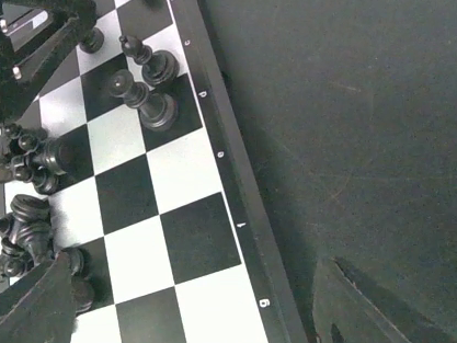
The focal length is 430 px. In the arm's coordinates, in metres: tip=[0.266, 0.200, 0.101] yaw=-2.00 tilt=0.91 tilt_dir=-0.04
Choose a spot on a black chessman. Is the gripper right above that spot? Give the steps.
Black chessman: pixel (157, 106)
Spot straight below the gripper: (283, 288)
Error right in the picture ≈ -0.048 m
Error up in the picture ≈ 0.079 m
Picture right, in the arm's axes = (cos(yaw), sin(yaw)) = (cos(-2.00), sin(-2.00)) = (-0.416, -0.909)
Picture up, in the arm's axes = (-sin(yaw), cos(yaw)) = (0.909, -0.416)
Move = error right * picture right + error up * picture up = -0.048 * (-0.416, -0.909) + 0.079 * (0.909, -0.416) = (0.092, 0.011) m
Goal = tip + move = (0.266, 0.200) + (0.092, 0.011) = (0.358, 0.211) m
Length of the move = sqrt(0.092^2 + 0.011^2) = 0.093 m
Lined up (within 0.02 m)? 0.093 >= 0.02, so no
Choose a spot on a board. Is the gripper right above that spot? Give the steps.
Board: pixel (193, 315)
Spot straight below the gripper: (283, 288)
Error right in the picture ≈ -0.037 m
Error up in the picture ≈ -0.010 m
Picture right, in the arm's axes = (cos(yaw), sin(yaw)) = (cos(-2.00), sin(-2.00)) = (-0.416, -0.909)
Picture up, in the arm's axes = (-sin(yaw), cos(yaw)) = (0.909, -0.416)
Move = error right * picture right + error up * picture up = -0.037 * (-0.416, -0.909) + (-0.010) * (0.909, -0.416) = (0.006, 0.038) m
Goal = tip + move = (0.266, 0.200) + (0.006, 0.038) = (0.272, 0.238) m
Length of the move = sqrt(0.006^2 + 0.038^2) = 0.038 m
Lined up (within 0.02 m)? 0.038 >= 0.02, so no
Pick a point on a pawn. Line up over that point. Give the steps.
Pawn: pixel (159, 65)
Spot straight below the gripper: (283, 288)
Error right in the picture ≈ -0.048 m
Error up in the picture ≈ 0.101 m
Picture right, in the arm's axes = (cos(yaw), sin(yaw)) = (cos(-2.00), sin(-2.00)) = (-0.416, -0.909)
Picture up, in the arm's axes = (-sin(yaw), cos(yaw)) = (0.909, -0.416)
Move = error right * picture right + error up * picture up = -0.048 * (-0.416, -0.909) + 0.101 * (0.909, -0.416) = (0.112, 0.002) m
Goal = tip + move = (0.266, 0.200) + (0.112, 0.002) = (0.378, 0.202) m
Length of the move = sqrt(0.112^2 + 0.002^2) = 0.112 m
Lined up already (within 0.02 m)? 0.112 >= 0.02, so no
